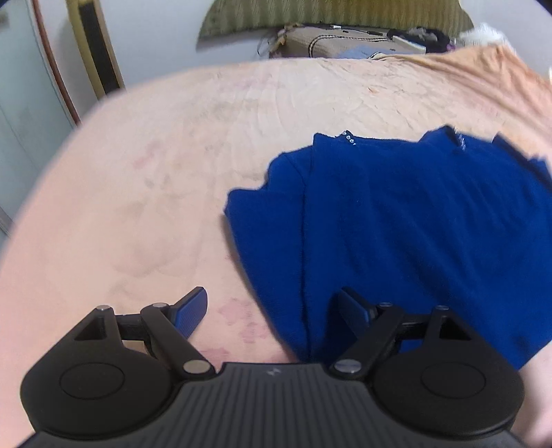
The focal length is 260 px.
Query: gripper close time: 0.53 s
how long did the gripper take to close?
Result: The gripper took 0.53 s to close.
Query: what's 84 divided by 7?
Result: 84 divided by 7 is 12.
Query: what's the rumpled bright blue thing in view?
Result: It's a piece of blue fabric that looks like a garment.
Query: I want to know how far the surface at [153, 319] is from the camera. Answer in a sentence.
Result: The surface at [153, 319] appears at a camera distance of 8.5 cm.
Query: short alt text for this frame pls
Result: Blue garment on a peach-covered bed
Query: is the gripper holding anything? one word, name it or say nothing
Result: Nothing
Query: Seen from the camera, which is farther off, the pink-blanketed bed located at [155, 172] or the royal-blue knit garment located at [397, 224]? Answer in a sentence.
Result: Of the pink-blanketed bed located at [155, 172] and the royal-blue knit garment located at [397, 224], the more distant from the viewpoint is the pink-blanketed bed.
